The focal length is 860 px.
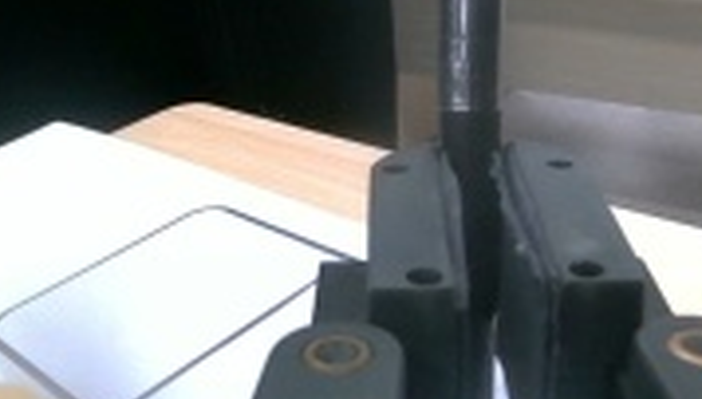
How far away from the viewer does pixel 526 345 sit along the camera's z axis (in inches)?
3.27

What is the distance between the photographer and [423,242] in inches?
3.29

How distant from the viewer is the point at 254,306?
0.588ft

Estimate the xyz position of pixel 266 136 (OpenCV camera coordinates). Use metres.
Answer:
(-0.054, -0.041, 0.559)

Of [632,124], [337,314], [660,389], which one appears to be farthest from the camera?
[632,124]

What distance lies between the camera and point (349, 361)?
0.071 meters

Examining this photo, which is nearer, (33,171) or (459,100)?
(459,100)

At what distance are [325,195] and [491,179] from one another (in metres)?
0.376

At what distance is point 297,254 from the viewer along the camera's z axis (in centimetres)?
19.1

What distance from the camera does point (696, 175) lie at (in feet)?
5.045

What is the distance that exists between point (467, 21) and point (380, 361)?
0.136 ft

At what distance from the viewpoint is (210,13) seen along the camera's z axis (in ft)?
4.810

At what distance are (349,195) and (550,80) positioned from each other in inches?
47.41

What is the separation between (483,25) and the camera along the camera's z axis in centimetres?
9.3

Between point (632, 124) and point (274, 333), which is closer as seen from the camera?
point (274, 333)

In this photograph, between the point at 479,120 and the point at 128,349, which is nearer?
the point at 479,120

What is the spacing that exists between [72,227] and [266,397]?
393mm

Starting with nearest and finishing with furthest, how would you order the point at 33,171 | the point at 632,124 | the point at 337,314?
the point at 337,314 < the point at 33,171 < the point at 632,124

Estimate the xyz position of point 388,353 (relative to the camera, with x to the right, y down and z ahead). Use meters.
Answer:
(0.003, 0.013, 0.071)

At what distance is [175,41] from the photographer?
4.734 feet

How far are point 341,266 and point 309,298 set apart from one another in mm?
88

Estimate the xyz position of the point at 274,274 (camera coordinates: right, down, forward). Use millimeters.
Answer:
(-16, 16, 187)

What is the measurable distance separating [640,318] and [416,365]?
0.021m
